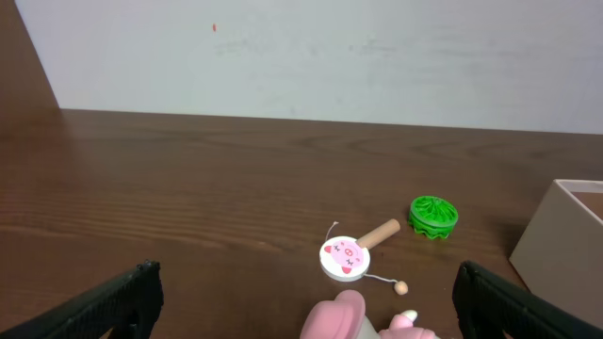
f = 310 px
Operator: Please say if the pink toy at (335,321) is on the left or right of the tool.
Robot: right
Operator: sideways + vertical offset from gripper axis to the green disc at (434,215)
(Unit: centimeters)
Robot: 15 cm right; 12 cm down
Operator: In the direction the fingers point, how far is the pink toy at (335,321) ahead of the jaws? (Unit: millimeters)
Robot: 66 mm
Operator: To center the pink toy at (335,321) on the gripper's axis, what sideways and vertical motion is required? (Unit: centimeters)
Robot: 2 cm right; 11 cm down
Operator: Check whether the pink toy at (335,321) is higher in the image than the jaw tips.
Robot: no
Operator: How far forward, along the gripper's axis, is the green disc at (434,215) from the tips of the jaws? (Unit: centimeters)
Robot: 21 cm
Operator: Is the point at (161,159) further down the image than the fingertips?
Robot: no
